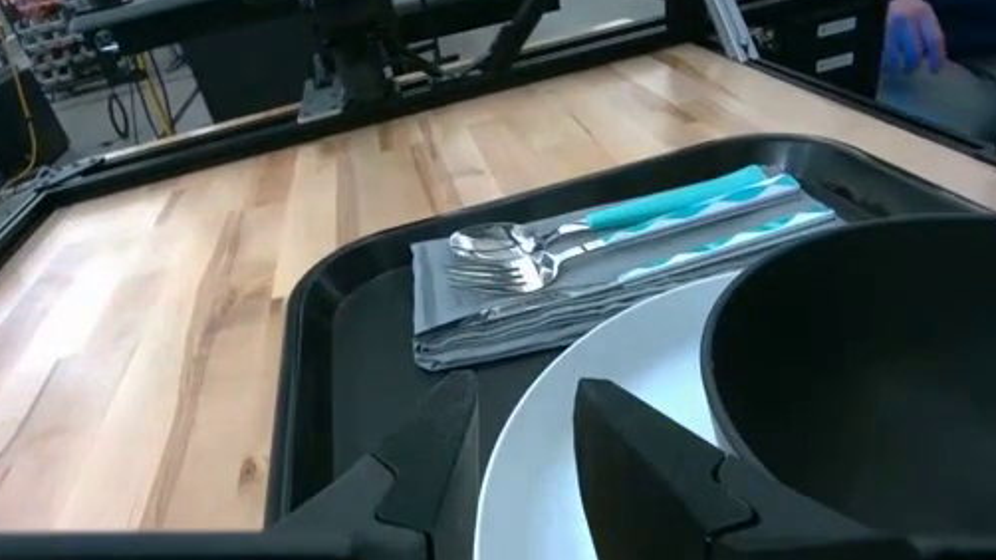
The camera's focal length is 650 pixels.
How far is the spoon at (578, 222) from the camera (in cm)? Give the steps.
Actual size ≈ 18.4 cm
Opposite edges: (452, 250), (741, 188)
Size in pixels = √((741 − 452)² + (250 − 188)²) = 296 px
Depth = focal length × actual size / size in pixels = 650 × 18.4 / 296 = 40.4 cm
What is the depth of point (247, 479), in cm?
29.3
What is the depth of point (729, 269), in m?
0.337
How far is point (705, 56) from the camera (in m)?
0.632
